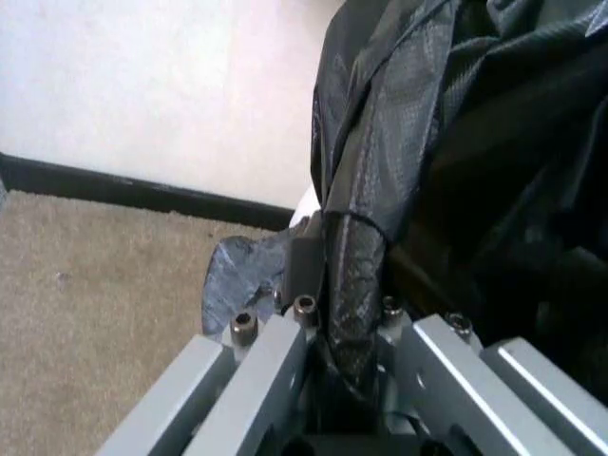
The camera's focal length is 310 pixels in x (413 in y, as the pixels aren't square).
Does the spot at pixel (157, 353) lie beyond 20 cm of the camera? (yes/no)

Yes.

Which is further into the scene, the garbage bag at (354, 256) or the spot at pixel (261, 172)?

The spot at pixel (261, 172).

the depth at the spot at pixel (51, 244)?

About 49.8 cm.

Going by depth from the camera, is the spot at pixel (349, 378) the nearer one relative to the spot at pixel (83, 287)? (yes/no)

Yes.

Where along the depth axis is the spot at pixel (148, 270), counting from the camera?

About 53.3 cm.

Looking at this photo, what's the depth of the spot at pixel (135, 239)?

About 55.1 cm.

